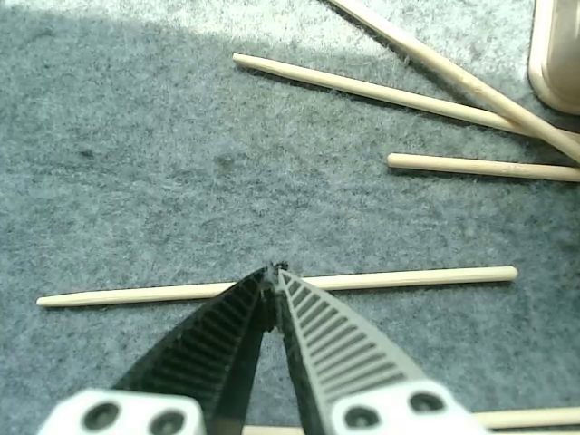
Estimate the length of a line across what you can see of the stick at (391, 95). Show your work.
Physical size ≈ 12.5 cm
Opposite edges: (233, 57), (521, 126)
Size in the image = √((521 − 233)² + (126 − 57)²) = 296 px
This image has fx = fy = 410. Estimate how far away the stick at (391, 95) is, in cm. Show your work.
Depth = focal length × physical size ÷ size in the image = 410 × 12.5 ÷ 296 = 17.3 cm
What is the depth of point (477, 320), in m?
0.159
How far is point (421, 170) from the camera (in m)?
0.170
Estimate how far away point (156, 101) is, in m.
0.184
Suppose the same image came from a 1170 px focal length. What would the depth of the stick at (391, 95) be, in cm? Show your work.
Depth = focal length × physical size ÷ size in the image = 1170 × 12.5 ÷ 296 = 49.4 cm
